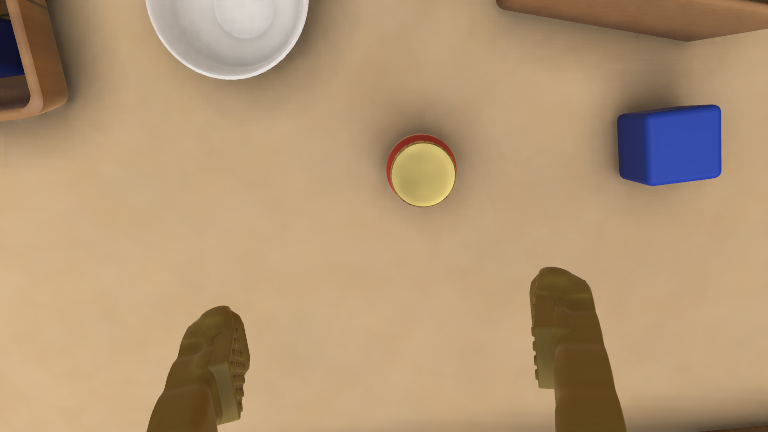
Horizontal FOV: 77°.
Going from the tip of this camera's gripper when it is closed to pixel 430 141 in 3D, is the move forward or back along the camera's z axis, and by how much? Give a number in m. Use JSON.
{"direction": "forward", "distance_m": 0.177}

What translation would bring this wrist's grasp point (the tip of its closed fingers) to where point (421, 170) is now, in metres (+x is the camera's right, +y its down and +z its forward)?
(0.024, -0.066, 0.155)

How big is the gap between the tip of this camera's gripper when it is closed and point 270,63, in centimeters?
22.5

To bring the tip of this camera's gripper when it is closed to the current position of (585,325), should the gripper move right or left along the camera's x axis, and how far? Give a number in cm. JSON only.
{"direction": "right", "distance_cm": 5.1}

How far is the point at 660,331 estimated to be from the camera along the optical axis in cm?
40.3

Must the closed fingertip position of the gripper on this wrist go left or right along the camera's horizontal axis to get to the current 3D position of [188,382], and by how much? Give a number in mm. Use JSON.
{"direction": "left", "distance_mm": 52}

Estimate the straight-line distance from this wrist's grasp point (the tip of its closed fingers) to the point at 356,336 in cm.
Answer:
25.5

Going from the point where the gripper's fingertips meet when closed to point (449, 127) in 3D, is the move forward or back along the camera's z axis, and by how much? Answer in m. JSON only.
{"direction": "forward", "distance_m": 0.208}

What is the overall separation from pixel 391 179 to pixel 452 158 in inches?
1.69

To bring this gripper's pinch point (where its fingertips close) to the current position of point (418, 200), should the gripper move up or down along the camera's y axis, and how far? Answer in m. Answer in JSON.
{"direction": "up", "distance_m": 0.046}

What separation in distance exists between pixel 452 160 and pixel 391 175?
42 millimetres

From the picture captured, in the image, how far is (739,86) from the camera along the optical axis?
364 millimetres

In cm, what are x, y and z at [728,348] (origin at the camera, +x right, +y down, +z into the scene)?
(28.5, 11.0, 40.4)

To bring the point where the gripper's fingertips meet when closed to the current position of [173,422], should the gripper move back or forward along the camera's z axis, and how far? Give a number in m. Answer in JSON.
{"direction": "back", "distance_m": 0.060}

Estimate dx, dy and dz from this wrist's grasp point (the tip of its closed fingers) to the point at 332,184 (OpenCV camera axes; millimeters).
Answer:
(-42, -61, 220)

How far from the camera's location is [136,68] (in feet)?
1.242

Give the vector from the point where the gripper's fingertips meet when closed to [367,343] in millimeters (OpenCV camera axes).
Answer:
(-15, 73, 246)

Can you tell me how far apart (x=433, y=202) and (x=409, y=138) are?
0.178 ft

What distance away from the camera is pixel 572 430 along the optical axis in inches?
3.47

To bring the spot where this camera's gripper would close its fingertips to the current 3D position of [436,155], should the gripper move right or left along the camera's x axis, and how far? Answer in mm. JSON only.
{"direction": "right", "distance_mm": 34}
